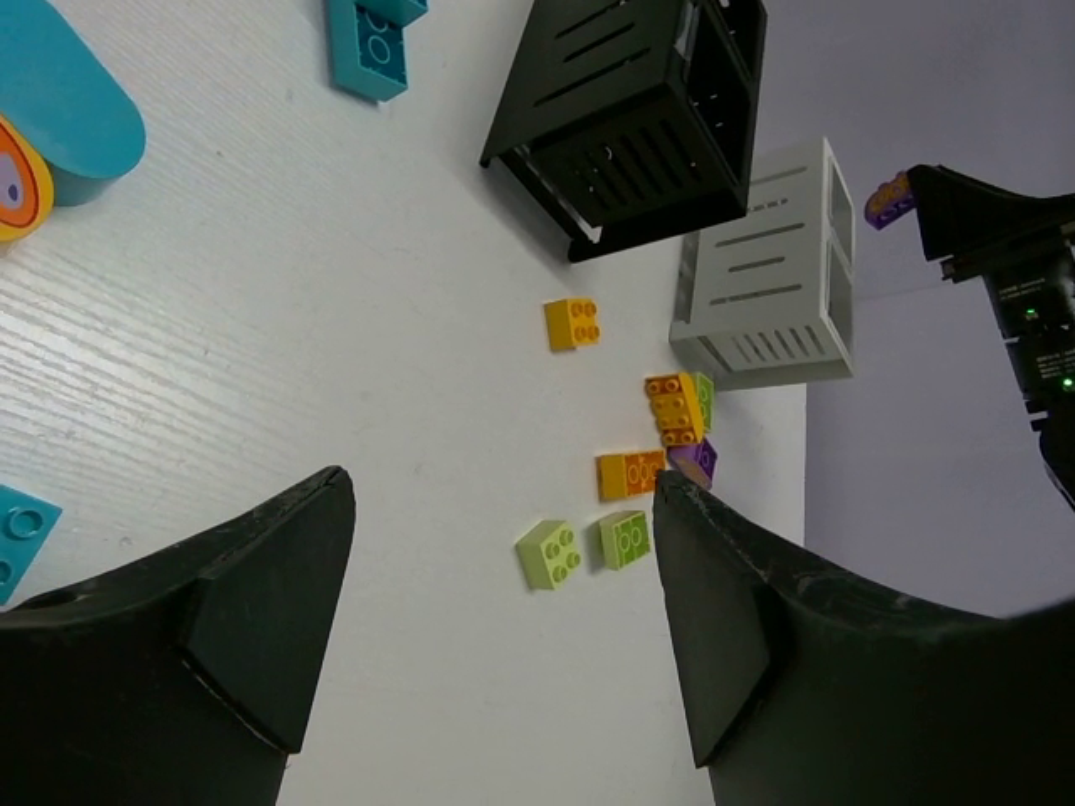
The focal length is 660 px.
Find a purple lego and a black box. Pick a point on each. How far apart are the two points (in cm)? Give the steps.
Purple lego: pixel (696, 460), depth ≈ 56.6 cm
Black box: pixel (625, 118), depth ≈ 36.2 cm
Offset in the image plane ≈ 22.4 cm
Depth offset = 56.6 − 36.2 = 20.4 cm
Distance = √(offset in the image plane² + depth offset²) = √(22.4² + 20.4²) = 30.3 cm
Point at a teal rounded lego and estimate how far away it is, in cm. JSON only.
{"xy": [61, 99], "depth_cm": 20.6}
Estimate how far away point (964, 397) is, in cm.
84.1
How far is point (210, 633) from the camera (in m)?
0.083
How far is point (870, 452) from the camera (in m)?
0.886
